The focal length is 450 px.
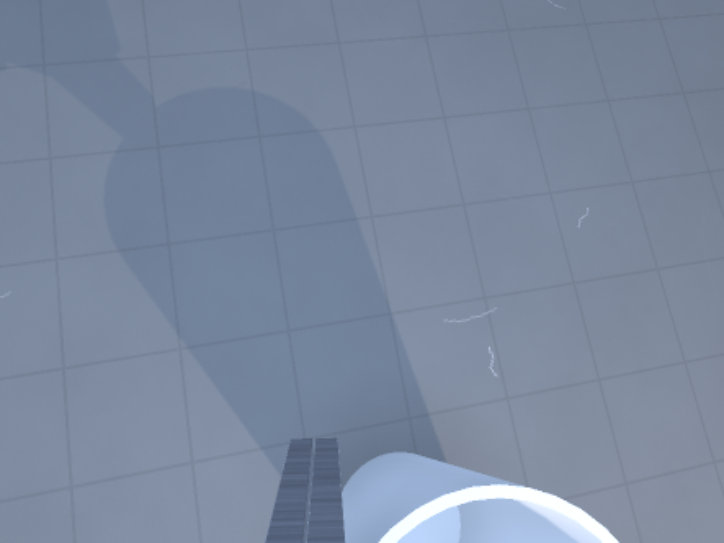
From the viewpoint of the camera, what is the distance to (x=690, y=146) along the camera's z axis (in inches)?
10.23

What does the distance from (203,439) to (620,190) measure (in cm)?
24.3

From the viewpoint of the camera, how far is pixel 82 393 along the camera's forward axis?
0.19 metres

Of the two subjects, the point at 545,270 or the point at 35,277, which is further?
the point at 545,270

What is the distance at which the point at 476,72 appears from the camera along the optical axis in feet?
0.81

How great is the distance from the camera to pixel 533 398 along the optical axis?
22.0 centimetres

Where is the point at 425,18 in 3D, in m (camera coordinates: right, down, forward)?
(0.035, -0.139, 0.249)

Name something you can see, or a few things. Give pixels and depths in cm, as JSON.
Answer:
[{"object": "cup", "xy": [469, 529], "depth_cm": 19.3}]

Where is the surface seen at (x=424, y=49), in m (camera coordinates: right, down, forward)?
(0.034, -0.120, 0.246)

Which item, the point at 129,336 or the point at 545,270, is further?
the point at 545,270

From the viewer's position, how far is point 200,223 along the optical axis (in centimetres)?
21.1

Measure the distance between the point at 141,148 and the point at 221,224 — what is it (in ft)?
0.18

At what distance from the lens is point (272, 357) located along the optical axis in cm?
20.5

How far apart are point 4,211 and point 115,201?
4.7 cm

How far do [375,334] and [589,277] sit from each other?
11.5cm

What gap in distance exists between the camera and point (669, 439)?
8.92 inches

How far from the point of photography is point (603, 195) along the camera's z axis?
0.807 ft
